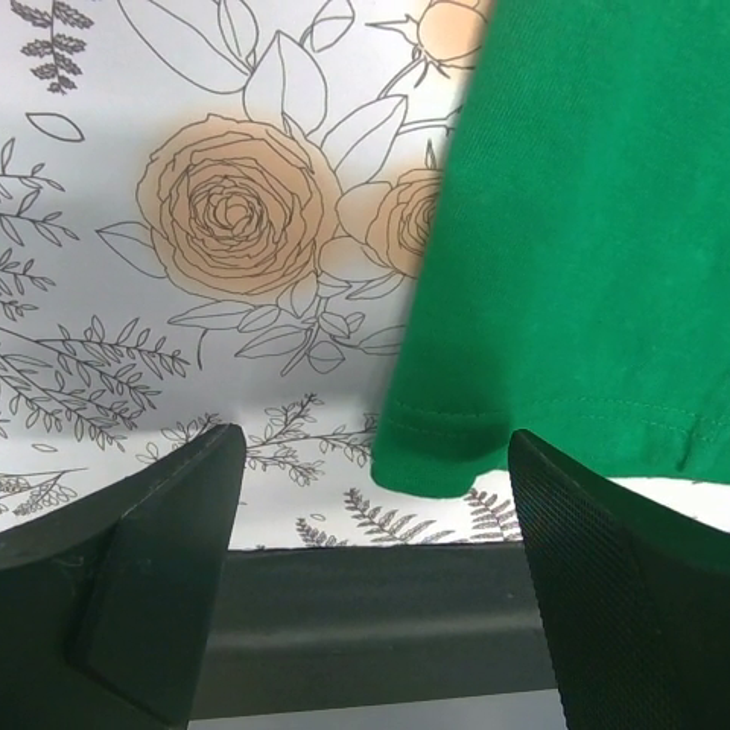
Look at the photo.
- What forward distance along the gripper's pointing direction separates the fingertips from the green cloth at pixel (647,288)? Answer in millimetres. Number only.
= 27
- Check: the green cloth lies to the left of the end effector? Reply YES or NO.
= NO
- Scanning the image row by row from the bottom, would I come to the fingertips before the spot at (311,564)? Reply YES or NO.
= NO
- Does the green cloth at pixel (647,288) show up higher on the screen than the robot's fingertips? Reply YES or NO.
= YES
